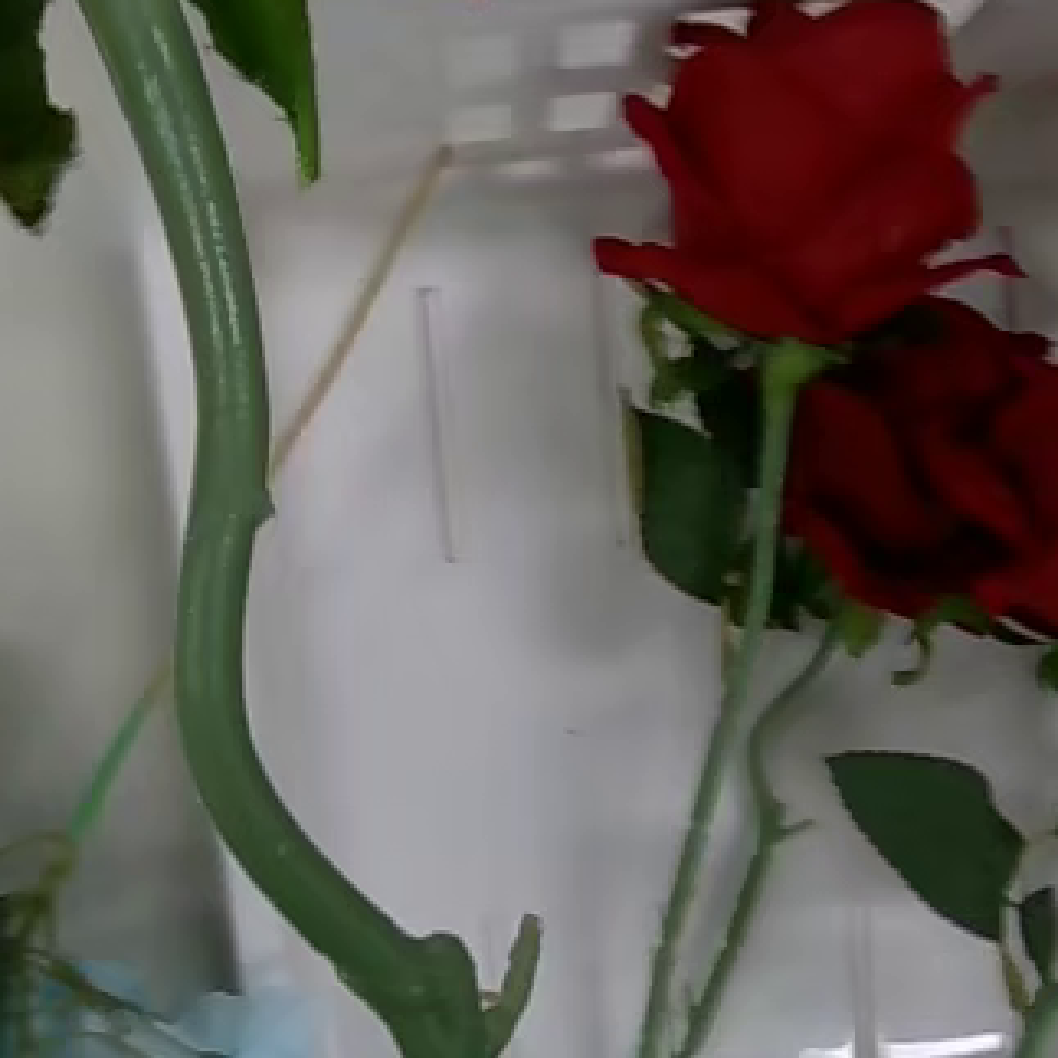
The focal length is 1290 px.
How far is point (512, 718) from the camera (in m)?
0.364
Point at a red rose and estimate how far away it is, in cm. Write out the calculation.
Location: (794, 178)
Endpoints: (795, 4), (806, 338)
Size in pixels = sqrt((806 - 795)^2 + (338 - 4)^2) = 334 px
Physical size ≈ 6.4 cm
Distance = focal length * physical size / size in pixels = 1290 * 6.4 / 334 = 24.7 cm
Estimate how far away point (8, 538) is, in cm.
36.7
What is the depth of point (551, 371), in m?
0.348
